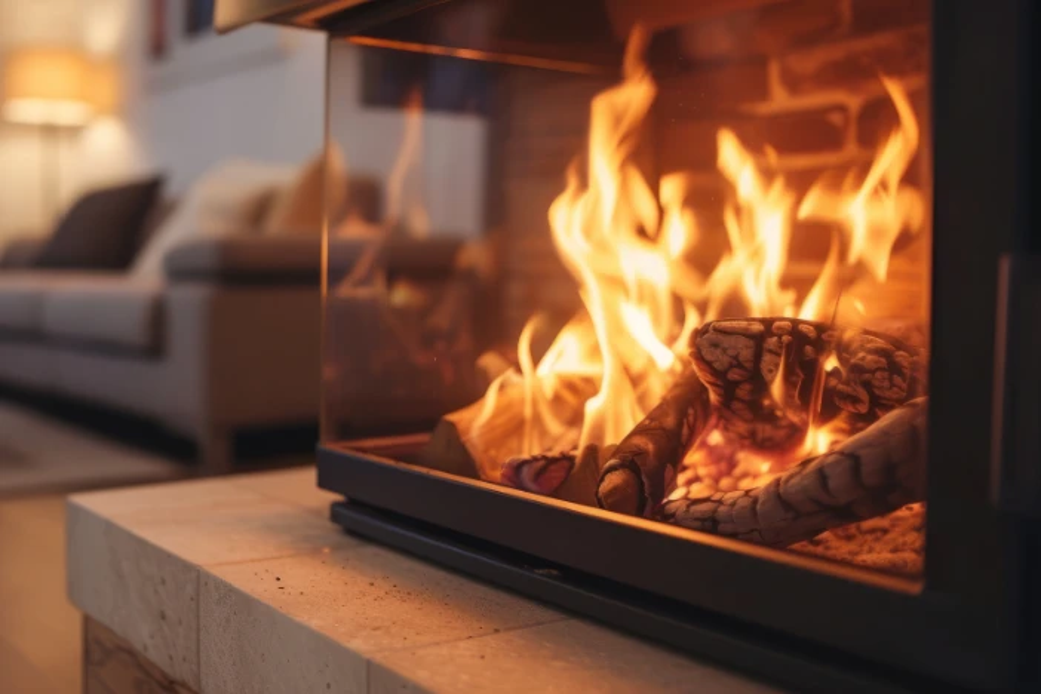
What's the extra depth of the beige pillow located at (215, 209) beyond the fire located at (662, 279)? Tell me briefly.

Estimated 1.76 m.

Out of the dark throw pillow located at (101, 229) and the burning log located at (820, 487), which one is the farther away? Answer in a sentence.

The more distant is the dark throw pillow.

Work out how far the black fireplace trim located at (697, 567) is from the camera's viewpoint. Tell me briefly.

Close to 1.43 m.

